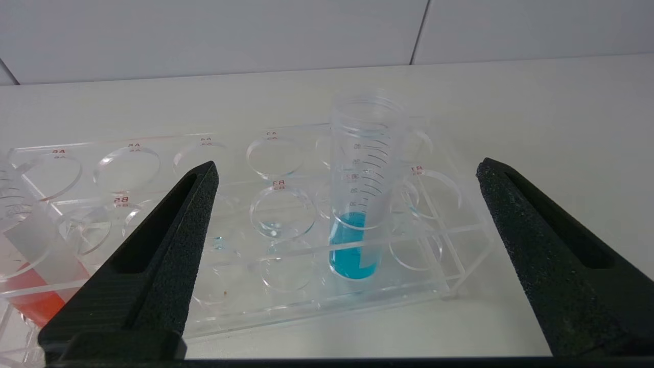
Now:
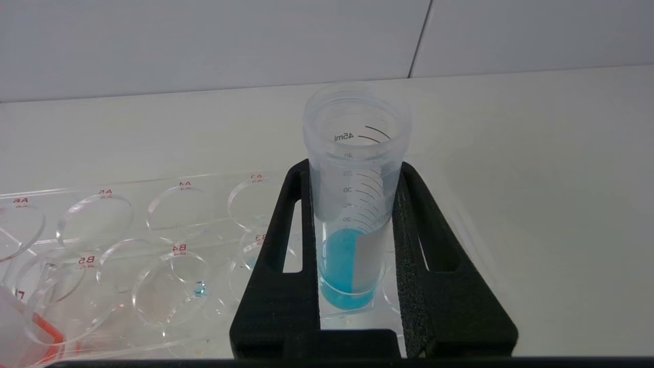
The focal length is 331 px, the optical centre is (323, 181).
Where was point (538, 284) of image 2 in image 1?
hidden
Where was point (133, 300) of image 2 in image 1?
hidden
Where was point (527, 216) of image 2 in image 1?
hidden
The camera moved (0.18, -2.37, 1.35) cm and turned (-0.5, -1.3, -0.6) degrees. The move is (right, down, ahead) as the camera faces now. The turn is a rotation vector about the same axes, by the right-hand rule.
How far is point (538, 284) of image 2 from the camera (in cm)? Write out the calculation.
In image 1: hidden, so can't triangulate
Depth ≈ 22.9 cm
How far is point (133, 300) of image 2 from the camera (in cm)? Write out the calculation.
In image 1: hidden, so can't triangulate
Depth ≈ 19.5 cm
